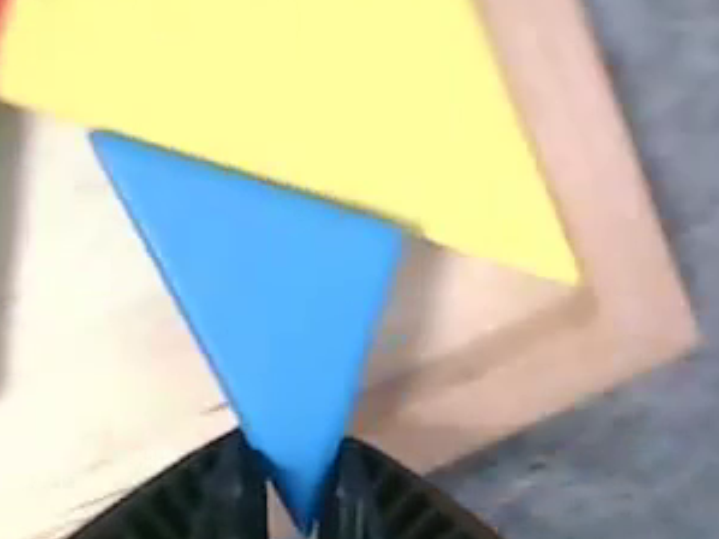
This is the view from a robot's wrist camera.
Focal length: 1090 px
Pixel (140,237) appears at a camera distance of 12.7 centimetres.
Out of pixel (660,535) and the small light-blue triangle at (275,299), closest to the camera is the small light-blue triangle at (275,299).
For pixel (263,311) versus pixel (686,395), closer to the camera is pixel (263,311).
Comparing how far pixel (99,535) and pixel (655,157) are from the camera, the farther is pixel (655,157).
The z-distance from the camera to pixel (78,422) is 14.4 centimetres.
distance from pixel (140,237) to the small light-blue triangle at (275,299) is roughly 1.7 centimetres
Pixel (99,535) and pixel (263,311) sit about 3.4 centimetres from each other.
